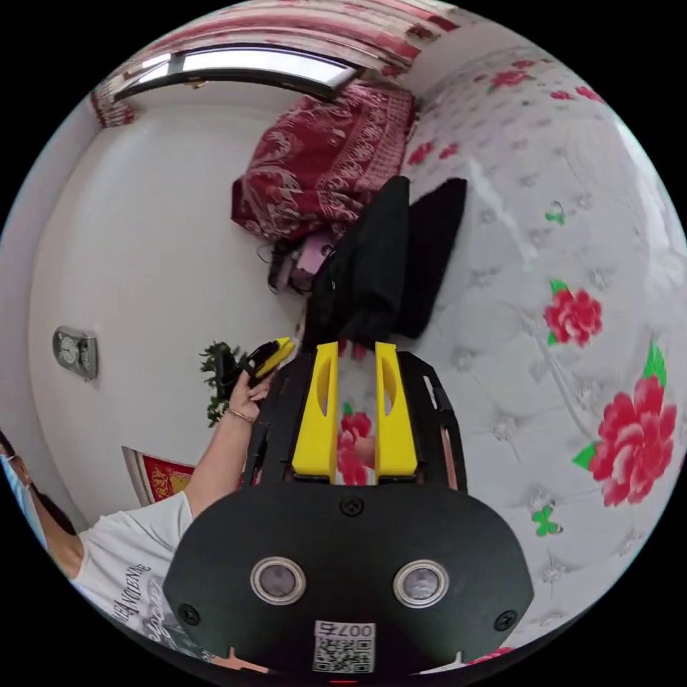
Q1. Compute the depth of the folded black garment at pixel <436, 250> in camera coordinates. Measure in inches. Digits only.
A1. 12.8

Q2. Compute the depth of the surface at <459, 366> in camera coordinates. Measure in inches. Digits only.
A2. 10.7

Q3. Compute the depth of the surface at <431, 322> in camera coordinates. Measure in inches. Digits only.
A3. 13.6

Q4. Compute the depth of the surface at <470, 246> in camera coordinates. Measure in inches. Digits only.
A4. 11.5

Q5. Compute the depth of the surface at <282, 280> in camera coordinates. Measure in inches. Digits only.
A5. 36.0

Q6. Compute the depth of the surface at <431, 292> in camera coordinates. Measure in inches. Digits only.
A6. 13.3

